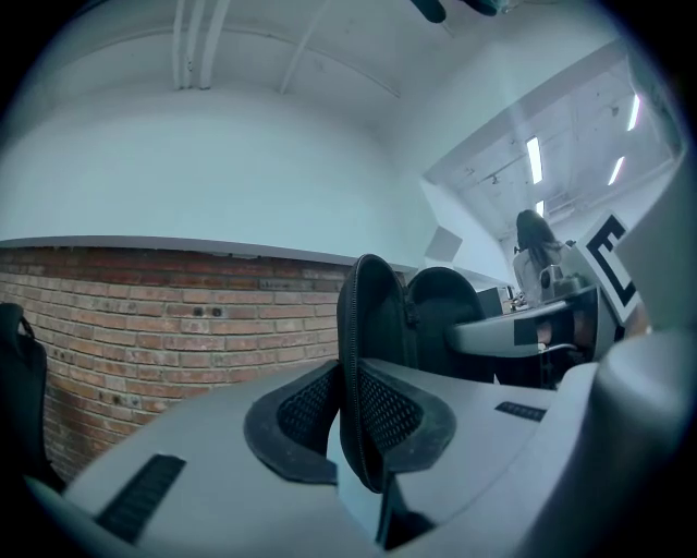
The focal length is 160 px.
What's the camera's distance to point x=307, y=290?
72.5 cm
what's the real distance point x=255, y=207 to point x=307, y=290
42.1 cm
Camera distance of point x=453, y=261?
118.1 cm
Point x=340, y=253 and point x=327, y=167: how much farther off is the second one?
16.7 cm
